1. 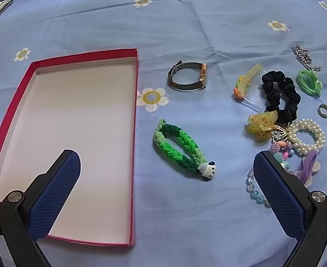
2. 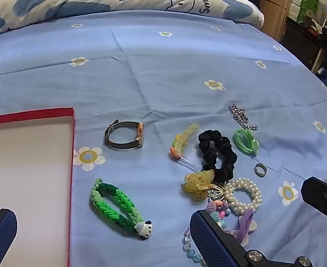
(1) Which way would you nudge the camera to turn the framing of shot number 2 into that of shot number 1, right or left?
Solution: left
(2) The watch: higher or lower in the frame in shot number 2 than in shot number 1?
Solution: lower
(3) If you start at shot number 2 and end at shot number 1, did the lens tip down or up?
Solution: down
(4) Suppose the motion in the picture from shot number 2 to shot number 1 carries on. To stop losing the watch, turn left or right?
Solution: right
